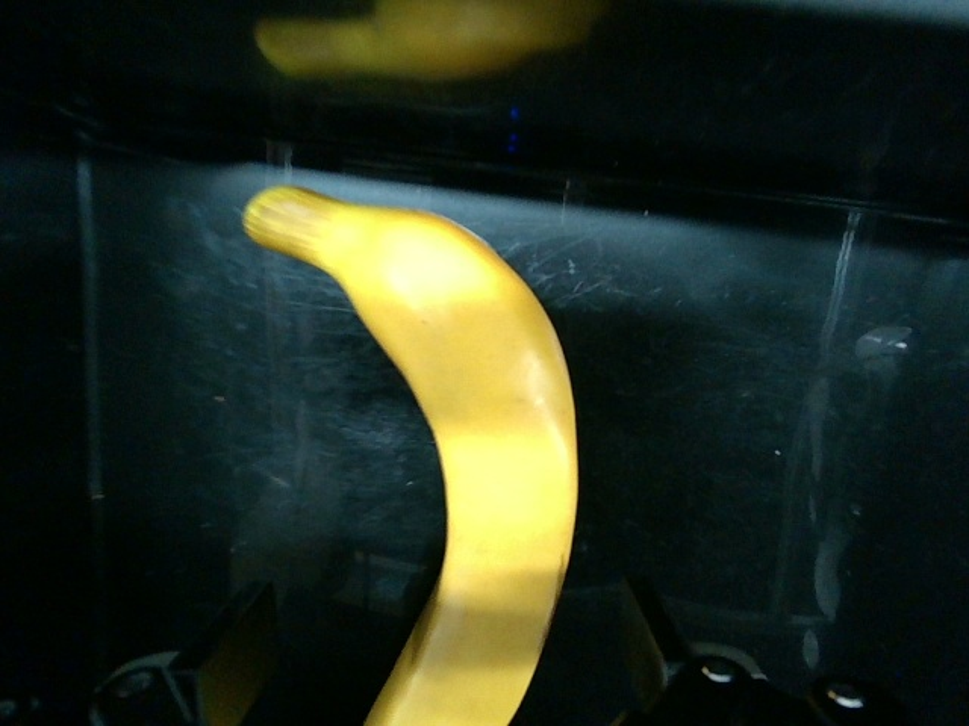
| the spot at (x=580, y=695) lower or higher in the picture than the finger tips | lower |
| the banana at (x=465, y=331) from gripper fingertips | 7.7 centimetres |
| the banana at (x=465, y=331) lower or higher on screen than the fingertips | higher |
